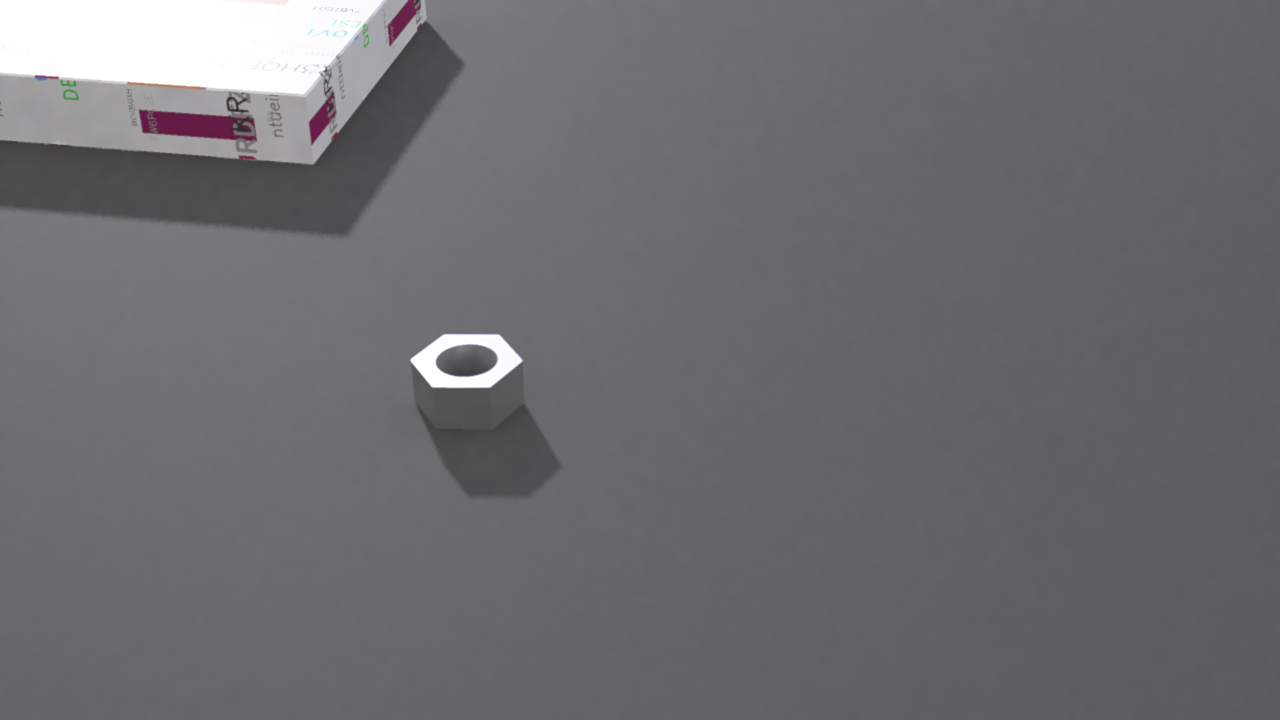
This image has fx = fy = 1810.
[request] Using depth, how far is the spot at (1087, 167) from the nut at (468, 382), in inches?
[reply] Best guess: 10 inches.
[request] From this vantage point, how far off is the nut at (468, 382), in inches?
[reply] Depth: 18 inches.
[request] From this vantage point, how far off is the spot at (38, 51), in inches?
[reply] About 25 inches.
